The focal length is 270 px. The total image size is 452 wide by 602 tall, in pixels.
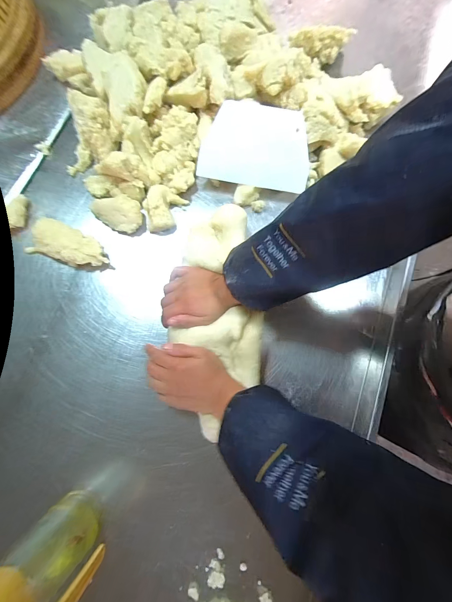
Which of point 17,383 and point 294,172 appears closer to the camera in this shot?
point 17,383

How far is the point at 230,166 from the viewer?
0.516 metres

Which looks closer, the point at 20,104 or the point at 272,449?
the point at 272,449

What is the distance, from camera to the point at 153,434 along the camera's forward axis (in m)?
0.407

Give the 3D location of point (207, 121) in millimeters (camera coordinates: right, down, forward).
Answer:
(-34, -319, 473)

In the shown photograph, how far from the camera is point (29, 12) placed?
0.553 m

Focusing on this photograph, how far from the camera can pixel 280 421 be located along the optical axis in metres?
0.268

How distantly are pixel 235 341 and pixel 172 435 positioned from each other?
0.173m

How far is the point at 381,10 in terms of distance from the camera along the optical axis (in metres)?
0.593

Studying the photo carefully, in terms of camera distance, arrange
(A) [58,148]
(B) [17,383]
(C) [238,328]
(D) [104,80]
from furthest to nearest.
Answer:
(A) [58,148] → (D) [104,80] → (B) [17,383] → (C) [238,328]

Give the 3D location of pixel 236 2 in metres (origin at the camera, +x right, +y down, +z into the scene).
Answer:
(0.019, -0.543, 0.484)

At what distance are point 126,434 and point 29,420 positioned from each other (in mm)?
157

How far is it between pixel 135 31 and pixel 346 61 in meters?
0.437

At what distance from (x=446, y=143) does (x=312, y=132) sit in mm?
357

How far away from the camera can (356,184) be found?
21.0cm

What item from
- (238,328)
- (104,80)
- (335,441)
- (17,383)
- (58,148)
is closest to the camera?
(335,441)

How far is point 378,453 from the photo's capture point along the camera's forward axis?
23.8cm

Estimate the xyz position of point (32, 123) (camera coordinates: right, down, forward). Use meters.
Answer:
(-0.388, -0.357, 0.535)

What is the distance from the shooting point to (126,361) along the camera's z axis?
0.433 meters

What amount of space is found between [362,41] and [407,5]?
143 millimetres

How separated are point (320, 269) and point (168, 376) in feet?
0.798

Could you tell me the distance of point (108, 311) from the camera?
451 millimetres

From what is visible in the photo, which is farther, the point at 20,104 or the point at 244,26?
the point at 20,104
